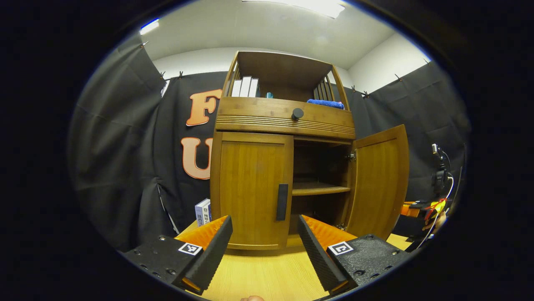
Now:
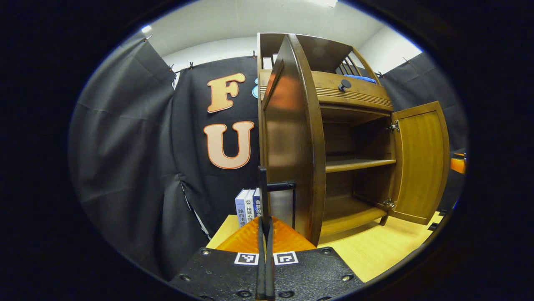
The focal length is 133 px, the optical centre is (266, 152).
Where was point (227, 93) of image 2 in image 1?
[205, 109]
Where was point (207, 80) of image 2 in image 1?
[190, 93]
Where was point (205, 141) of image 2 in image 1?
[181, 151]
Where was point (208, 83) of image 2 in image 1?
[191, 97]
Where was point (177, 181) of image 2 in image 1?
[154, 183]
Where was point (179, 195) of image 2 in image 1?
[155, 196]
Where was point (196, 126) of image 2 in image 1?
[175, 136]
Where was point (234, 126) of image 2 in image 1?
[206, 141]
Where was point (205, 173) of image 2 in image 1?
[180, 180]
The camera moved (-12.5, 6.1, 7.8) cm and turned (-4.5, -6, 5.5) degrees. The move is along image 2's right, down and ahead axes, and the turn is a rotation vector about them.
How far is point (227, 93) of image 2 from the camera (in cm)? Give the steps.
Match in image 1: (205, 109)
Lens distortion: too large to triangulate
Estimated depth ≈ 79.9 cm
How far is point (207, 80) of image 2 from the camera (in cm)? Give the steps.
Match in image 1: (190, 93)
Lens distortion: too large to triangulate
Estimated depth ≈ 80.8 cm
